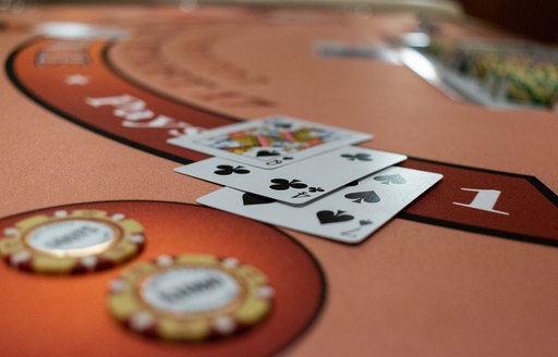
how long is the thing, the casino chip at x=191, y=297 Around 4.2cm
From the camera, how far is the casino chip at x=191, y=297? Around 25.0cm
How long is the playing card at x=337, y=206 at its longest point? Around 7.8cm
